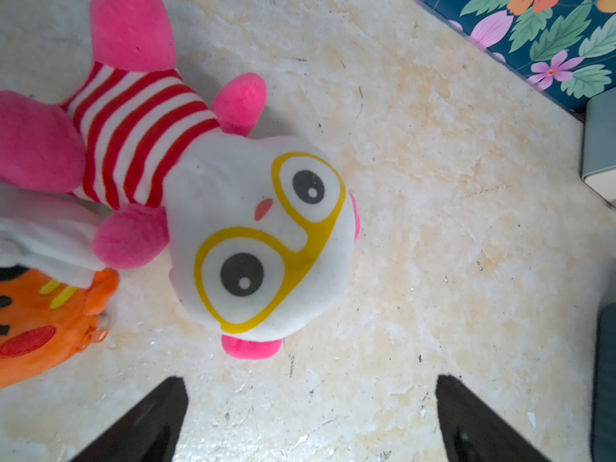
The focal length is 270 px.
**Put a dot at the midpoint of the plush toy at (250,208) and the orange toy at (23,320): is the orange toy at (23,320) to the dot's right or left? Answer in JSON.**
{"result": "left"}

**Placing cropped thumbnails of the plush toy at (250,208) and the orange toy at (23,320) side by side in their original left-to-right order, which would be at the right end, the orange toy at (23,320) or the plush toy at (250,208)? Answer in JSON.**
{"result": "the plush toy"}

**After a quarter turn clockwise of the image, which of the orange toy at (23,320) or the plush toy at (250,208) lies closer to the right edge? Answer in JSON.**
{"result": "the plush toy"}

